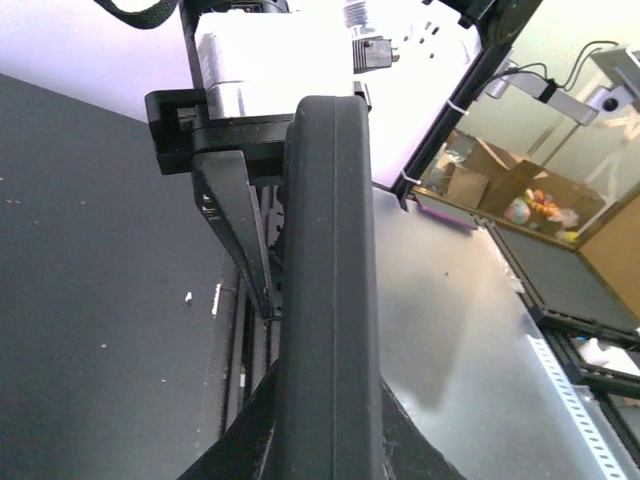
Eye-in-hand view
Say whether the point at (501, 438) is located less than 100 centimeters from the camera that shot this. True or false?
true

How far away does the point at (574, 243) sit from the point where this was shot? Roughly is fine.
3.52 meters

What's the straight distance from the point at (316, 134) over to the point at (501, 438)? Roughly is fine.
0.51 meters

